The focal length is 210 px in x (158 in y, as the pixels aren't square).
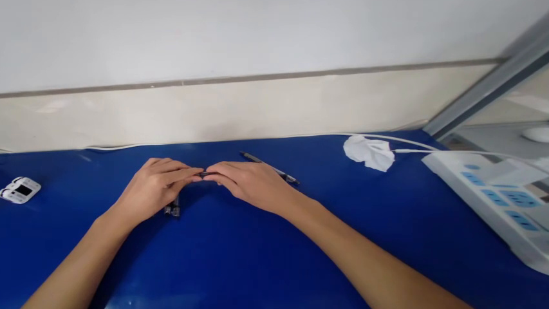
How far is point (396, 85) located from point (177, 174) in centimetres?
46.1

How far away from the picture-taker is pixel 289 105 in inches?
17.34

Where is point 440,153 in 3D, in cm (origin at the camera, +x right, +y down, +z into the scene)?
(28.7, -0.4, 52.0)

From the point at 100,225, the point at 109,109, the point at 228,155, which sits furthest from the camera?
the point at 228,155

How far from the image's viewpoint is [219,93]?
367 millimetres

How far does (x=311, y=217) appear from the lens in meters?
0.31

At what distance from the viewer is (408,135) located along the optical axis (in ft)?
2.04

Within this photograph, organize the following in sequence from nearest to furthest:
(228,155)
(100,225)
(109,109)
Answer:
(100,225)
(109,109)
(228,155)

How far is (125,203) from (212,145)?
28.8cm

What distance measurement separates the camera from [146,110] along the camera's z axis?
0.35m

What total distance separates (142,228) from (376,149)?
0.44 meters

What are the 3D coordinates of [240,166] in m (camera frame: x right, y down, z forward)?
(-0.051, 0.024, 0.326)

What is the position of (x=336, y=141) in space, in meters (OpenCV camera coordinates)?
(0.132, -0.042, 0.552)

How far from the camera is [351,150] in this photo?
51.4cm

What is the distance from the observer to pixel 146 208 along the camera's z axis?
0.25 meters

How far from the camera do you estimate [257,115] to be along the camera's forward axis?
440mm

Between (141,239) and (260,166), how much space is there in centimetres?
23.4

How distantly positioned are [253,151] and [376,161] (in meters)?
0.24

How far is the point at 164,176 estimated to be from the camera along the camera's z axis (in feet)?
0.86

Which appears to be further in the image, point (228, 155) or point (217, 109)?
point (228, 155)

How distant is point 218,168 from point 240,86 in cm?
19.8

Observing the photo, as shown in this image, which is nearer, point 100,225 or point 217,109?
point 100,225
